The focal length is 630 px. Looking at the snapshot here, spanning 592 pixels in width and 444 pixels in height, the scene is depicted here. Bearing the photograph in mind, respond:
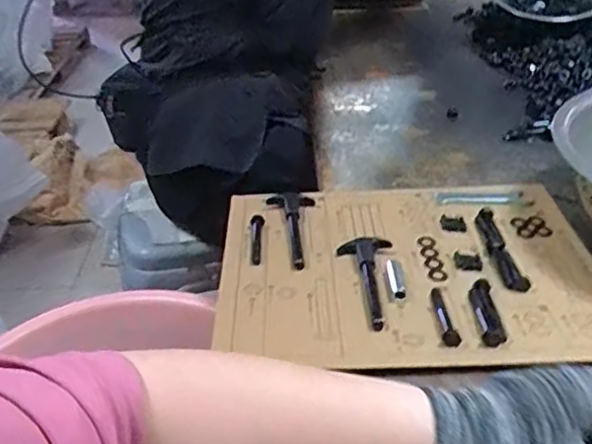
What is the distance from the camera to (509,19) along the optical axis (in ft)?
4.202

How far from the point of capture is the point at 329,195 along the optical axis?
789mm

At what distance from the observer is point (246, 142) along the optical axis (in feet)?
3.339

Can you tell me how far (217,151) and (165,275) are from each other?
10.76 inches

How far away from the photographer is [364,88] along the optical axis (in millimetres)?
1137

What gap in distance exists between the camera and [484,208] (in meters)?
0.734

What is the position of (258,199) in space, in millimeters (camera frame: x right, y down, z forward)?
(-46, -27, 765)

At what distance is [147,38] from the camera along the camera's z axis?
3.699 feet

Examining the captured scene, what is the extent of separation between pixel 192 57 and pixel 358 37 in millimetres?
487

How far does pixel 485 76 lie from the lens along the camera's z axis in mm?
1152

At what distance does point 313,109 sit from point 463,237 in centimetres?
45.6

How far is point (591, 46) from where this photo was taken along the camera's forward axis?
1.147m

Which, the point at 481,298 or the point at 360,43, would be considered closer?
the point at 481,298

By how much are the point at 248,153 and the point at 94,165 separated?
4.188 feet

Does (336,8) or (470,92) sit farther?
(336,8)

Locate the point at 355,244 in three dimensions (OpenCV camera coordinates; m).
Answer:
(0.064, 0.024, 0.674)

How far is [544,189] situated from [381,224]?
224mm

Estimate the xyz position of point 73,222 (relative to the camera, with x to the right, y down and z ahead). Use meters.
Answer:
(-0.741, 0.002, 2.096)

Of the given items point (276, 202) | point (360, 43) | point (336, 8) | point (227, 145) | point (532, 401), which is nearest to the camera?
point (532, 401)

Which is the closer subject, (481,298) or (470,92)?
(481,298)

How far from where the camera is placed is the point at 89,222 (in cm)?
200.9

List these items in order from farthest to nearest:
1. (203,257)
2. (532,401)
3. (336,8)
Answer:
(336,8)
(203,257)
(532,401)

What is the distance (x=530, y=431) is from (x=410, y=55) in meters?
1.036
